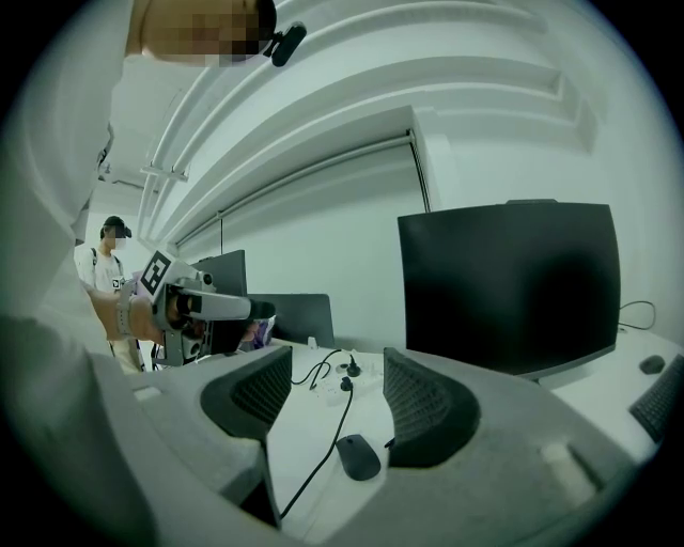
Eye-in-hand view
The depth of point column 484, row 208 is 21.4 cm.
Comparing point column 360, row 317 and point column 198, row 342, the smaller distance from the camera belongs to point column 198, row 342.
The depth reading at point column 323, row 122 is 67.1 cm.
